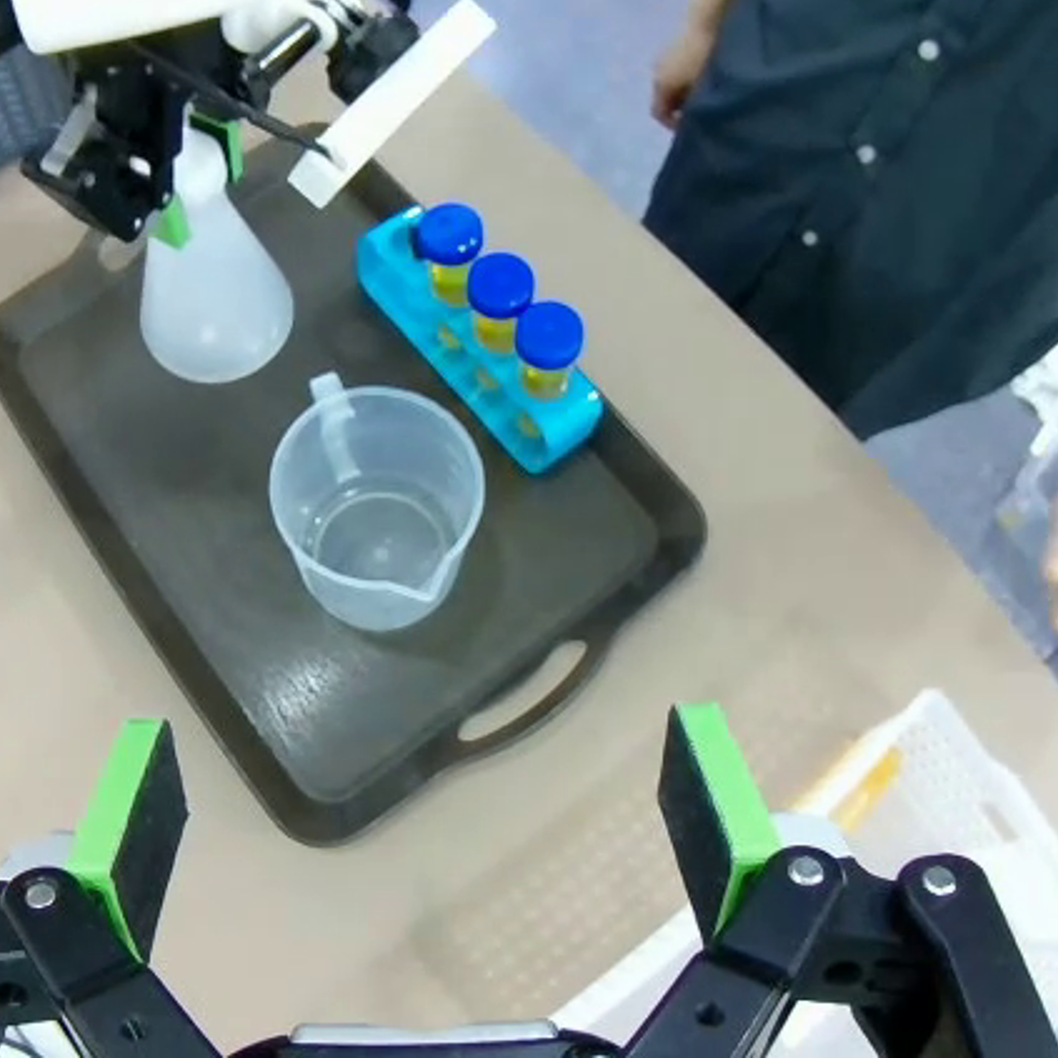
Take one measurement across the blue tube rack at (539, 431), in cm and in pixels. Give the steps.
Real size: about 17.5 cm
Edges: (376, 227), (577, 447)
Apparent size = sqrt((577 - 376)^2 + (447 - 227)^2) = 298 px
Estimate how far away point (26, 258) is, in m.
0.588
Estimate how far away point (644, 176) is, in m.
1.771
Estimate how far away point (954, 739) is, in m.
0.401
